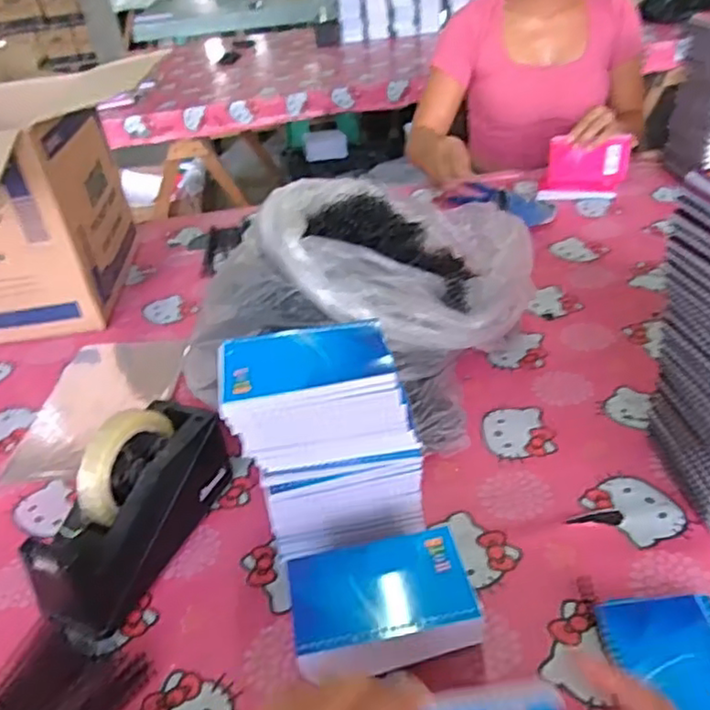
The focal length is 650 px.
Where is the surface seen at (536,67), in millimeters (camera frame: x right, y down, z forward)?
(369, -585, 1318)

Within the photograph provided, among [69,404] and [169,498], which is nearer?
[169,498]

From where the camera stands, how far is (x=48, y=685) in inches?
20.45

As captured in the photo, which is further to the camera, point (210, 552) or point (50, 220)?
point (50, 220)

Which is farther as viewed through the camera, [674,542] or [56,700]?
[674,542]

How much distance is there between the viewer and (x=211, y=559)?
606 mm

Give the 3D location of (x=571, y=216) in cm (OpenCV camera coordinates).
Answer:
(38.4, -24.6, 114.9)

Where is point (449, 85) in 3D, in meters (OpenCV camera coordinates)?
(0.198, -0.562, 1.352)

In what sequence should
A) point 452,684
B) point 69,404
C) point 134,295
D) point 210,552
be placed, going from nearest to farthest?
point 452,684, point 210,552, point 69,404, point 134,295

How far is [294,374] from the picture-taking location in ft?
1.65

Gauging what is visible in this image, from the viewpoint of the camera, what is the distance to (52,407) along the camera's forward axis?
2.691ft

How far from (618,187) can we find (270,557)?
0.95 metres

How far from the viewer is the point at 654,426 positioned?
64.5 centimetres

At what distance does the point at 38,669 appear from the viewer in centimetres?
53.3

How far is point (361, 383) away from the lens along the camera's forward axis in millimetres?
491

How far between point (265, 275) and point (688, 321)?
0.39 meters

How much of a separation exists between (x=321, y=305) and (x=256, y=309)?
0.07 metres

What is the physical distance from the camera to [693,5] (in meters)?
2.34

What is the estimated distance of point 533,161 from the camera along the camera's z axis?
56.36 inches

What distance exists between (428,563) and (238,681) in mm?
176

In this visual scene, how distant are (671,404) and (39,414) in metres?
0.72

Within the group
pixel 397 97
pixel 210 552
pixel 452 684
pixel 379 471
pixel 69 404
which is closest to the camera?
pixel 452 684

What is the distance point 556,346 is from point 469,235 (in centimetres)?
18.4
